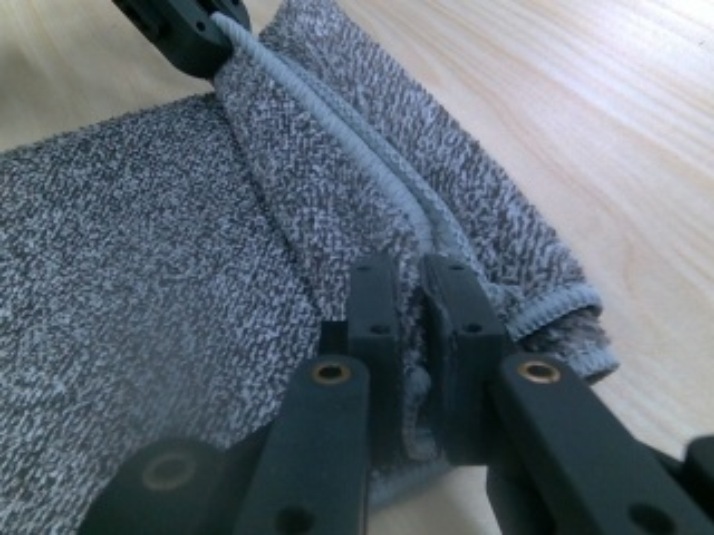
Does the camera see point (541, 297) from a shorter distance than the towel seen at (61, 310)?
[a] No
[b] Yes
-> b
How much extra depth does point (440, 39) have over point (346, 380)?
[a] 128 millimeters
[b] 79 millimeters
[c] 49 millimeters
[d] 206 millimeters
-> a
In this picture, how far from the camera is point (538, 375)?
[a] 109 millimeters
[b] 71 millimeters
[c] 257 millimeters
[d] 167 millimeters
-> b
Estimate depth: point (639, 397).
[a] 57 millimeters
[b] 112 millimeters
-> b
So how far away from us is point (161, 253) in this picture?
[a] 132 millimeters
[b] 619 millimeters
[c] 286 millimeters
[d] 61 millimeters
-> a
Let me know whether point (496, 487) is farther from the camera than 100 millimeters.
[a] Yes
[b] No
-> b
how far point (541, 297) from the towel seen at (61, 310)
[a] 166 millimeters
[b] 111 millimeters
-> b
